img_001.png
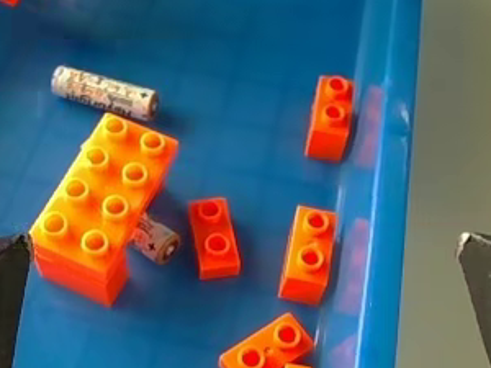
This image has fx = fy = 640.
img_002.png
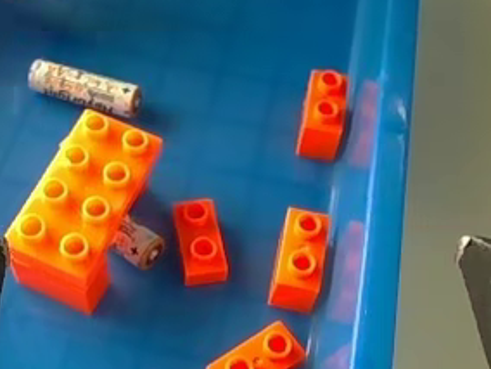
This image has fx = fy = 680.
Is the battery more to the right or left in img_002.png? left
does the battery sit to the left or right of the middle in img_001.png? left
